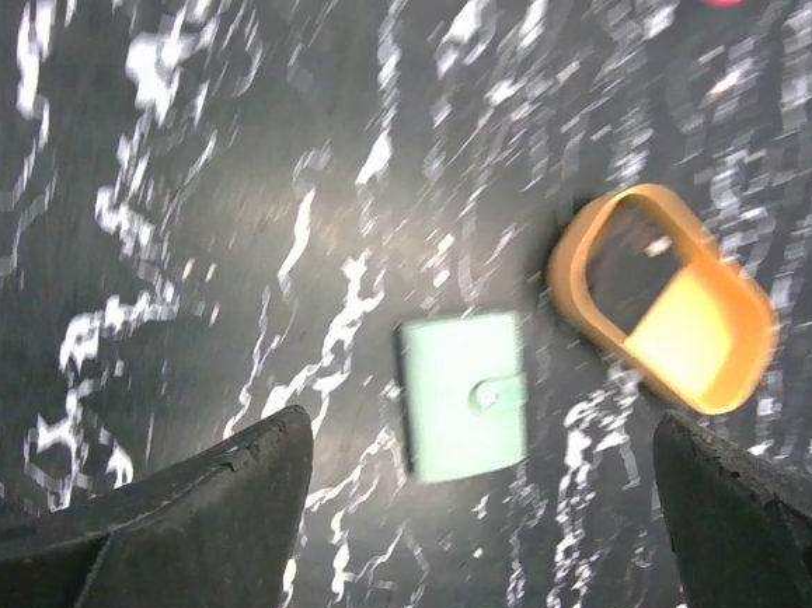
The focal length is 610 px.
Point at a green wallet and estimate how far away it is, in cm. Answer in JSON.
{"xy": [463, 350], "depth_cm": 39.5}
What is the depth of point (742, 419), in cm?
53.2
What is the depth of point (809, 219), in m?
0.54
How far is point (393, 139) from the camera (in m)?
0.38
